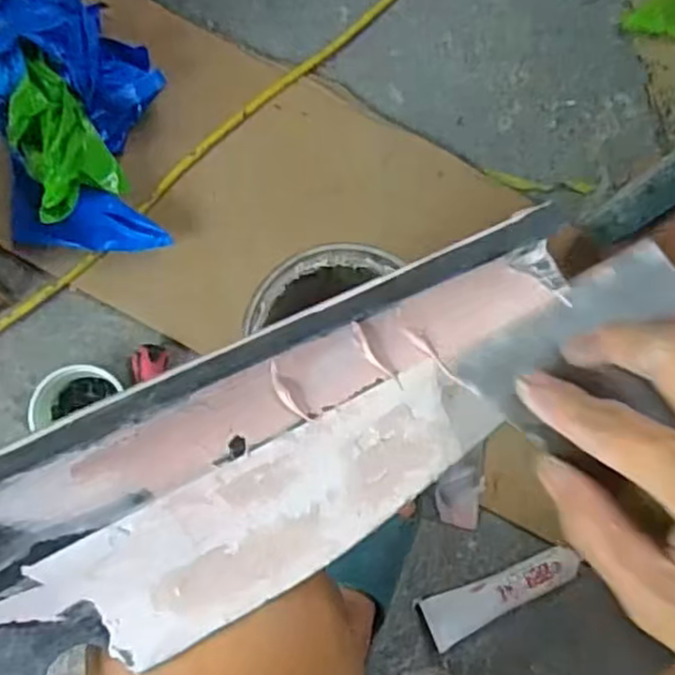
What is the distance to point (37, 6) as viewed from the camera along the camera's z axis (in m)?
0.75

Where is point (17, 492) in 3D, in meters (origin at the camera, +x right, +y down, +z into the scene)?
(-0.111, 0.055, 0.255)

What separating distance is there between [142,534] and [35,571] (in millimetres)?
36

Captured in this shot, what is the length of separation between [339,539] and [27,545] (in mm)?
111

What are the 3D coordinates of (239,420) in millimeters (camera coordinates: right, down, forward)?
(-36, 32, 270)

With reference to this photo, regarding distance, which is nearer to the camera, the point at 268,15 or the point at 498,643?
the point at 498,643

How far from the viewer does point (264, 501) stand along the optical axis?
0.886 feet

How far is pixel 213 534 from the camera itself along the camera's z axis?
0.27 metres

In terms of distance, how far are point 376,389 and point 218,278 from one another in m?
0.54

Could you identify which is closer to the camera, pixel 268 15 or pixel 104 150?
pixel 104 150

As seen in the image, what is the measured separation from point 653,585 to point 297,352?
146mm

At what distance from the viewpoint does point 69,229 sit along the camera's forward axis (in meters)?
0.75

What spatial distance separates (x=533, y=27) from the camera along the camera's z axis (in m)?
0.83

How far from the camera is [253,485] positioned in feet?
0.88

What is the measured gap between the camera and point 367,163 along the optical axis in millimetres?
790

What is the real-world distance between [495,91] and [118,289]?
477mm

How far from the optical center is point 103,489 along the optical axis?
0.26 metres

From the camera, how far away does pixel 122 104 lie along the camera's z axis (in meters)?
0.77

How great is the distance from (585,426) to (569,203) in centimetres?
63.3

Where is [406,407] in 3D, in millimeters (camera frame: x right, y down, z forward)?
(28, 29, 282)
